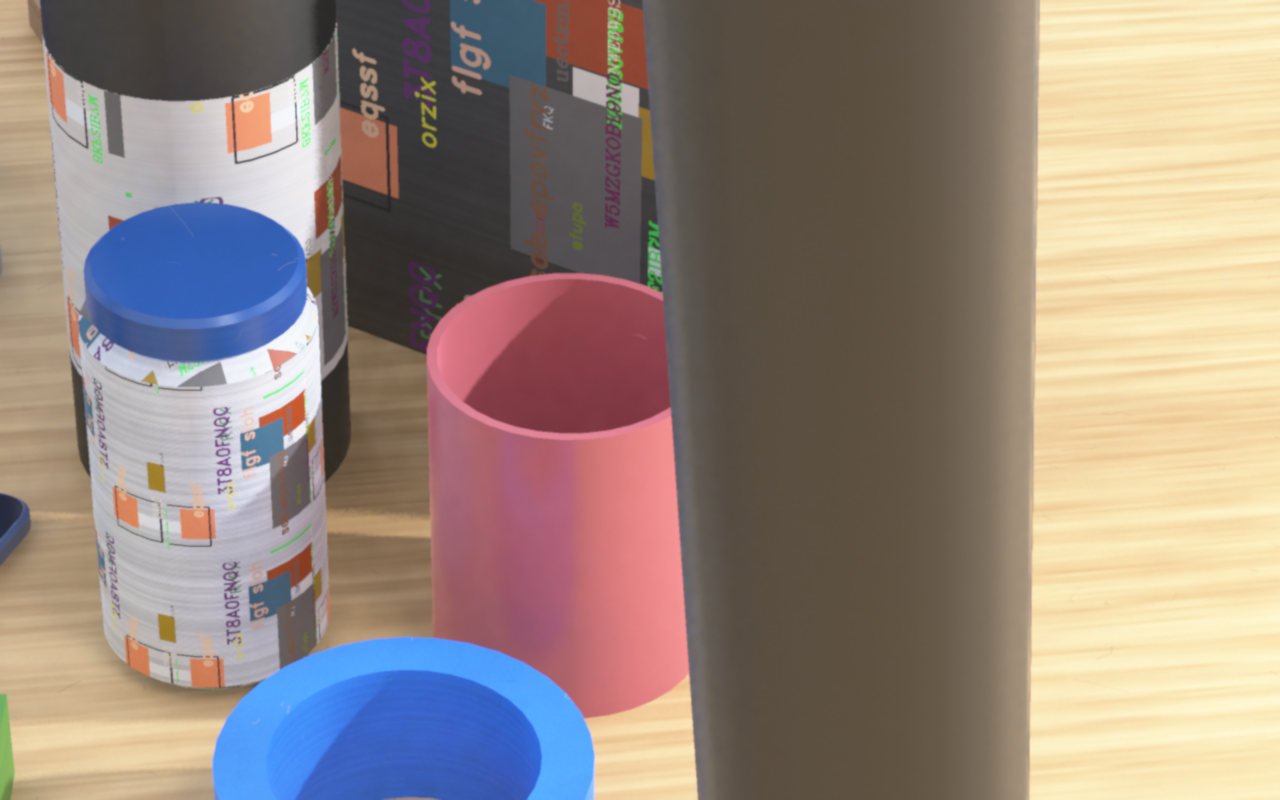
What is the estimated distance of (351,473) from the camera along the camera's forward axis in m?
1.32

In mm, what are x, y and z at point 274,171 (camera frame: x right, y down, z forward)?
(-109, -68, 1229)

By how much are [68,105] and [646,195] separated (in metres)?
0.18

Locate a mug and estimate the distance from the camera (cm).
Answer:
[558, 507], 117.4 cm

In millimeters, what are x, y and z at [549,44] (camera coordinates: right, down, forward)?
(-28, -109, 1268)

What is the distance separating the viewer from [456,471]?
118.6cm

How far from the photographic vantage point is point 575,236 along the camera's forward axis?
130.4 cm

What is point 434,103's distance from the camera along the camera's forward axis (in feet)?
4.29

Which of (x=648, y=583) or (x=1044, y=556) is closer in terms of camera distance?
(x=648, y=583)

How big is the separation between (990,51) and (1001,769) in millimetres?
168

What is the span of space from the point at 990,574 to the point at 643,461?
0.47 meters

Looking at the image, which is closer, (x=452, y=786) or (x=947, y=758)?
(x=947, y=758)

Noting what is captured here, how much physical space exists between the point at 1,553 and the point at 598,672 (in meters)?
0.20

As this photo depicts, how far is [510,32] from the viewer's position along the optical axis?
1274 mm

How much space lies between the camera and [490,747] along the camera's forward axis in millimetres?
1171

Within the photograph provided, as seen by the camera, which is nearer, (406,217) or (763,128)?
(763,128)

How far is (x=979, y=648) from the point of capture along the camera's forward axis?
71.5cm

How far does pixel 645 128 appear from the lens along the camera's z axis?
4.150ft
